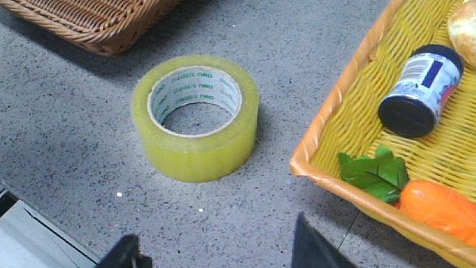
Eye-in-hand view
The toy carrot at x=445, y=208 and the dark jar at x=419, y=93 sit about 99mm from each other.
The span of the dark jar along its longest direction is 88mm.
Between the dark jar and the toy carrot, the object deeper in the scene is the dark jar.
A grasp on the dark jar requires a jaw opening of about 42mm.
